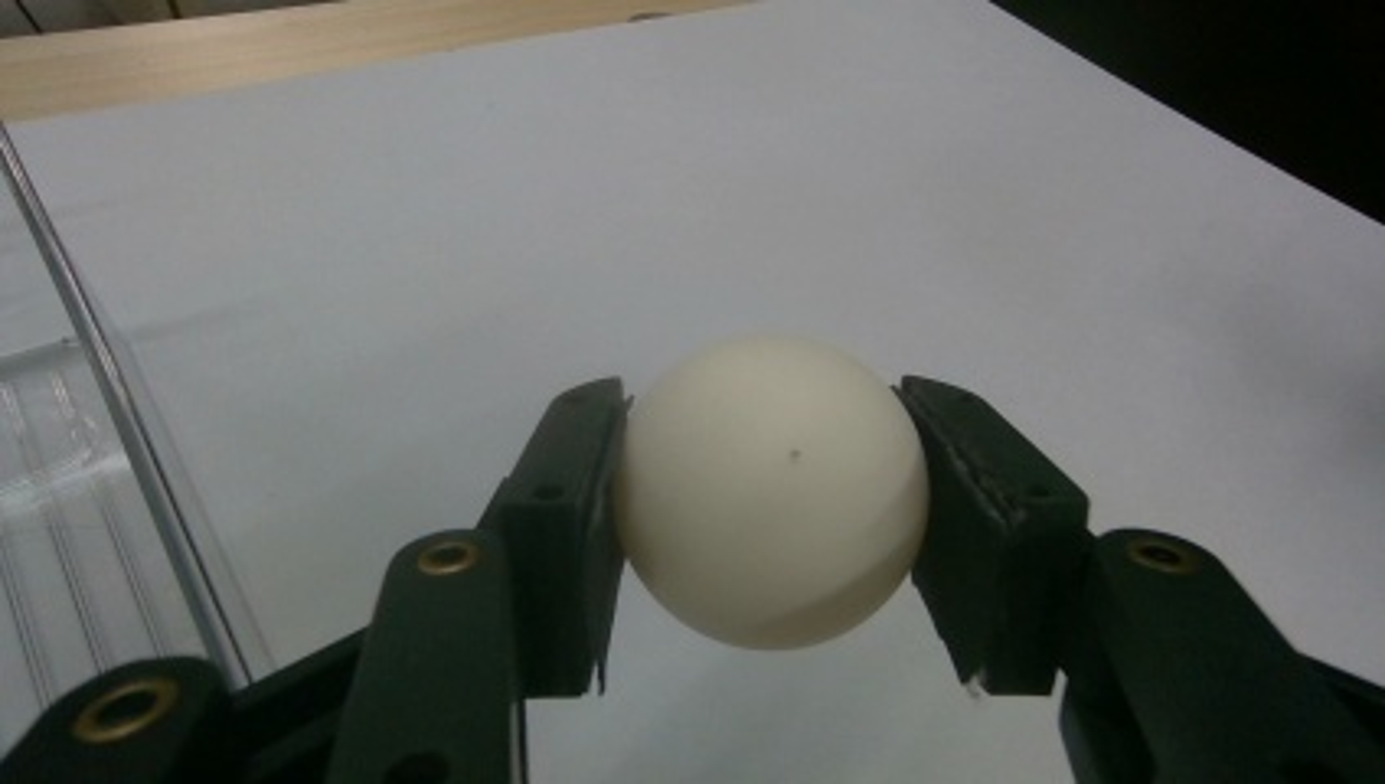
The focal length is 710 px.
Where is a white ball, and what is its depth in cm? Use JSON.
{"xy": [772, 481], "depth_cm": 7.0}
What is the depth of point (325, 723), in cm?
6.6
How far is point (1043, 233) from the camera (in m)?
0.340
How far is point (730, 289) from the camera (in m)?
0.272
